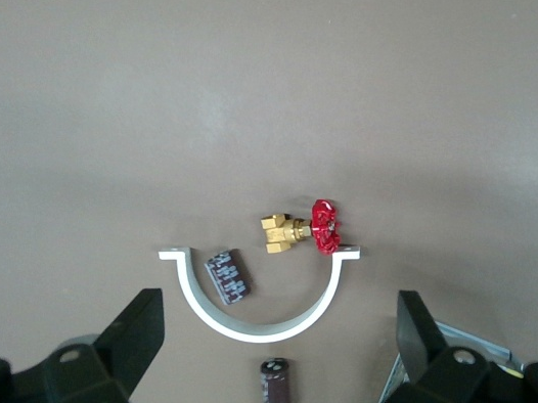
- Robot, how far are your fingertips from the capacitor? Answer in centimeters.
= 27.1
